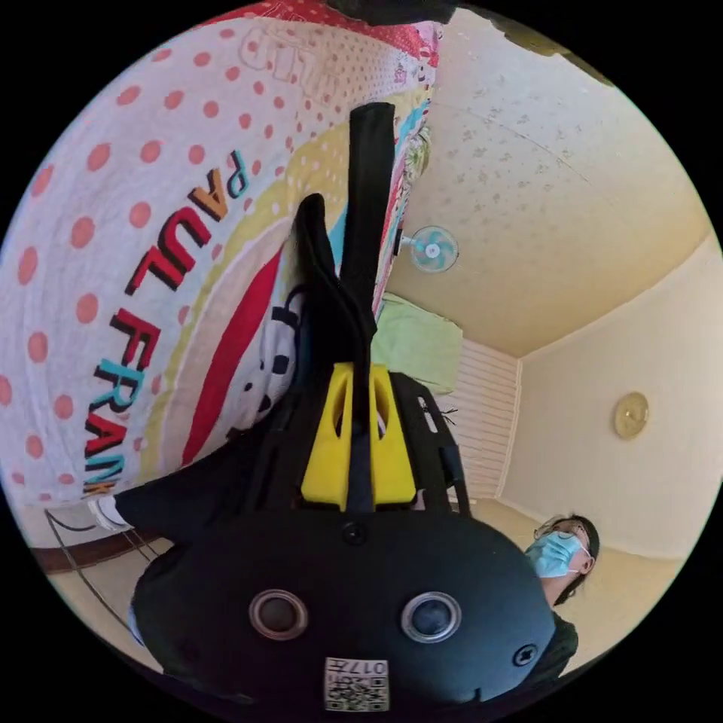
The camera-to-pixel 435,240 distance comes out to 49 inches.
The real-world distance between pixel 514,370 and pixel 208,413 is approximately 136 inches.
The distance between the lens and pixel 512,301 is 70 inches.
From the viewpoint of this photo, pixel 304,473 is 3 inches away.
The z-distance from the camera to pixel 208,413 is 4 inches.
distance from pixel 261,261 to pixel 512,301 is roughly 93 inches
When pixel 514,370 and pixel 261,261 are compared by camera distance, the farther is pixel 514,370.
